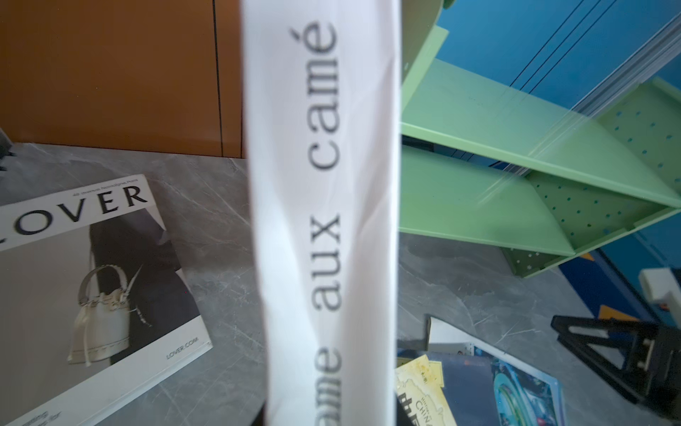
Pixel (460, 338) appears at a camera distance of 412 millimetres.
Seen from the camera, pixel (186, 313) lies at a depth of 286 millimetres.
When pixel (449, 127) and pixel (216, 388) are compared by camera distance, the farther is pixel (216, 388).
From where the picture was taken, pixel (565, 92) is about 581 millimetres away.
